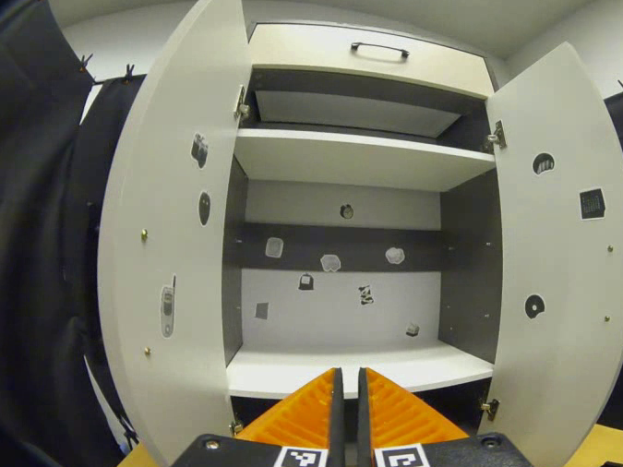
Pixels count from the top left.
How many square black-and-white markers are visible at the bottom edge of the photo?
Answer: Two
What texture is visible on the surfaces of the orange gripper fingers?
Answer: Parallel ridges
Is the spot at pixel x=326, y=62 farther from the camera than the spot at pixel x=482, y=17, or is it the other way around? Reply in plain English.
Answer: Depth comparison of the spot at pixel x=326, y=62 and the spot at pixel x=482, y=17: the farther is the spot at pixel x=482, y=17.
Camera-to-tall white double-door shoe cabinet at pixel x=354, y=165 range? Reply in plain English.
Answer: The camera is separated from the tall white double-door shoe cabinet at pixel x=354, y=165 by 0.193m.
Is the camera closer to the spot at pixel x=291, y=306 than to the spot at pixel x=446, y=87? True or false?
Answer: False
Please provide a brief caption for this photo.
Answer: A gripper facing an open, empty-shelved white cabinet
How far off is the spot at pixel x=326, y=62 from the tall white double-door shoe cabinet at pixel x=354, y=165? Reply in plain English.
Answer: Going straight from the tall white double-door shoe cabinet at pixel x=354, y=165 to the spot at pixel x=326, y=62 covers 0.081m.
